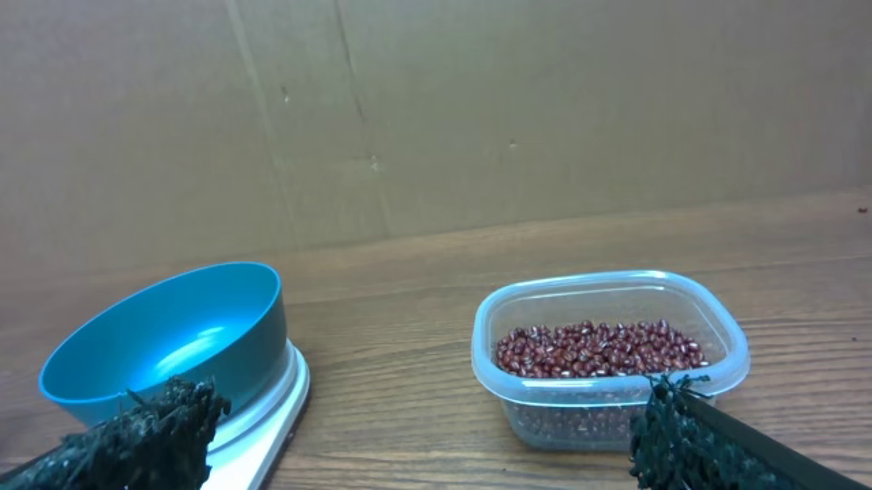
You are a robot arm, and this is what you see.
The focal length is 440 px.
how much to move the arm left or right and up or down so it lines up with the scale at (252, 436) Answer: 131 millimetres left and 189 millimetres down to line up with the scale at (252, 436).
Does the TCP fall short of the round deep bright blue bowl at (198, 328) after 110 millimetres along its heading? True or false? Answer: true
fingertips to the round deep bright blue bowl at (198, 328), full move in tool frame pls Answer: The fingertips will meet the round deep bright blue bowl at (198, 328) after a gripper-frame move of 220 millimetres left, 172 millimetres down and 266 millimetres forward.
